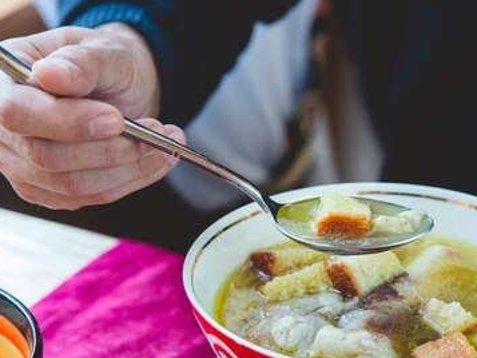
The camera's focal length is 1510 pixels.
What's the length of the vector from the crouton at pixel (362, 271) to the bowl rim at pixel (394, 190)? Approximately 6.2 centimetres
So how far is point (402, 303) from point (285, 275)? Approximately 5.8 centimetres
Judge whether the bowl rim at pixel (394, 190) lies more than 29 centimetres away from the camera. Yep
